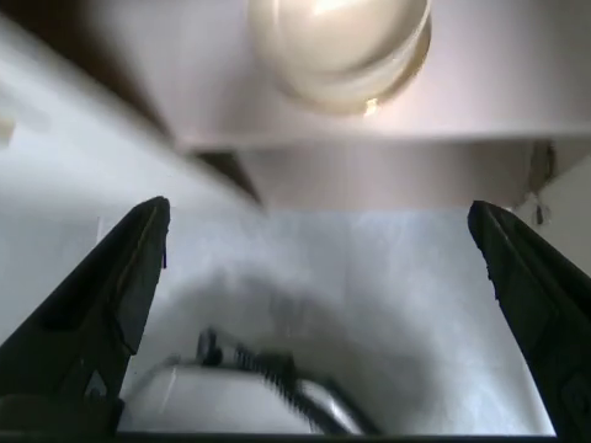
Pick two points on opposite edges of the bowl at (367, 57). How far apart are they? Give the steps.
Actual size ≈ 13.5 cm
Opposite edges: (260, 57), (425, 57)
Size in pixels = 425 - 260 = 165 px
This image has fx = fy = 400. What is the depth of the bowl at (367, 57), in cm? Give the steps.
Depth = focal length · actual size / size in pixels = 400 · 13.5 / 165 = 32.7 cm
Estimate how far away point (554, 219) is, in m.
0.445
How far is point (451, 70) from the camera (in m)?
0.352
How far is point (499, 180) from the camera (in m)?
0.590
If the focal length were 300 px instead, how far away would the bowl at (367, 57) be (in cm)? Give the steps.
Depth = focal length · actual size / size in pixels = 300 · 13.5 / 165 = 24.5 cm
